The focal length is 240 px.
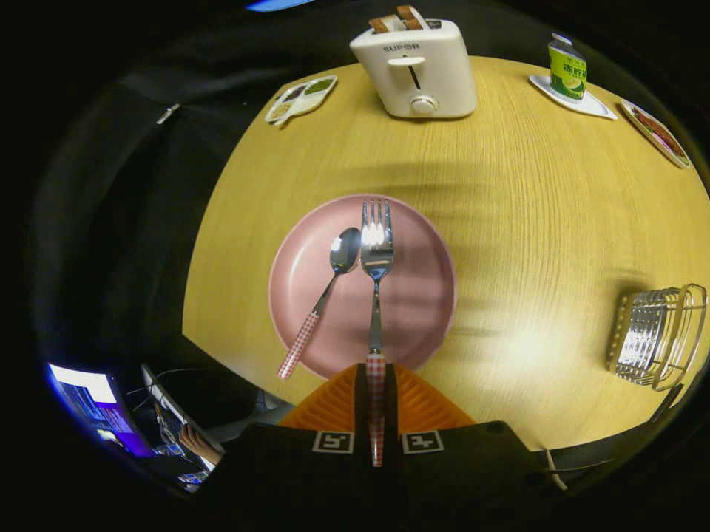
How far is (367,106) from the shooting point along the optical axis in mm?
321

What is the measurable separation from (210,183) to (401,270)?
88.1cm

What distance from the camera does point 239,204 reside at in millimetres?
378

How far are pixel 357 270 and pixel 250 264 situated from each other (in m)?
0.172

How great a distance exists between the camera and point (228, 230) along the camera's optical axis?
371mm

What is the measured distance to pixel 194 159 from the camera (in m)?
0.656

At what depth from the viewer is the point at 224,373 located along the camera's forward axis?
2.717ft

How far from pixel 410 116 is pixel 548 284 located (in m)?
0.288

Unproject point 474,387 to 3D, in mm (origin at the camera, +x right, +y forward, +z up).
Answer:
(109, 179, -131)

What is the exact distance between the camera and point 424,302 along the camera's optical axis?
0.215 metres

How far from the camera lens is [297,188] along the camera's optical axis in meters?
0.325

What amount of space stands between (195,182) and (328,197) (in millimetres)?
736

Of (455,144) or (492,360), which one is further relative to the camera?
(455,144)

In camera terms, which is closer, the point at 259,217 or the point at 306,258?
the point at 306,258

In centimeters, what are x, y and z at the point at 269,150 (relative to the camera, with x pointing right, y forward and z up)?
(-16.7, 39.0, 25.0)

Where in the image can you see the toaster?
(414, 69)

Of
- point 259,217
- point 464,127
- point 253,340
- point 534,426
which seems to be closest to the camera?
point 534,426

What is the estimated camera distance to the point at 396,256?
0.237 m
